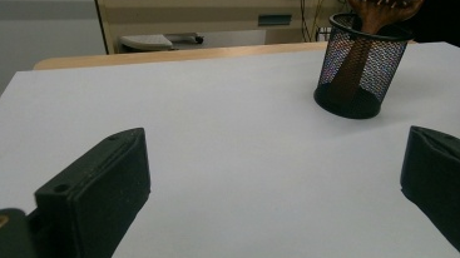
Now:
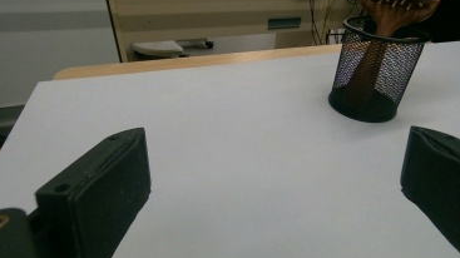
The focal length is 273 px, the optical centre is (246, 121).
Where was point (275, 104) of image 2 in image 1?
[260, 99]
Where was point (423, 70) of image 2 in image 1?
[407, 69]
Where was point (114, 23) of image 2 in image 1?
[101, 15]
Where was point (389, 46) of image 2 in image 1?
[373, 44]
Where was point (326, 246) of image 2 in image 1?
[306, 239]
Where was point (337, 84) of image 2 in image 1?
[323, 80]
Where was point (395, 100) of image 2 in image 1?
[379, 98]
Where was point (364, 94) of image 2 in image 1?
[348, 91]
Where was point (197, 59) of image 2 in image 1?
[185, 53]
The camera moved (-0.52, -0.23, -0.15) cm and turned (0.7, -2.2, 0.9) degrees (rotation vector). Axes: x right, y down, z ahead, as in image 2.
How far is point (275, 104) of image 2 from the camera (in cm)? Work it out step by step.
Match in image 1: (260, 99)
Lens distortion: small
With the camera's turn undone = (260, 99) rotated by (-0.7, 2.2, -0.9) degrees = (270, 102)
Shift in x = 270 − 275 = -5 px, too small to triangulate
Estimated depth ≈ 33.7 cm
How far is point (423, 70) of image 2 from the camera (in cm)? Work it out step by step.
Match in image 1: (407, 69)
Lens distortion: small
With the camera's turn undone = (407, 69) rotated by (-0.7, 2.2, -0.9) degrees = (420, 69)
Shift in x = 420 − 423 = -3 px, too small to triangulate
Estimated depth ≈ 45.0 cm
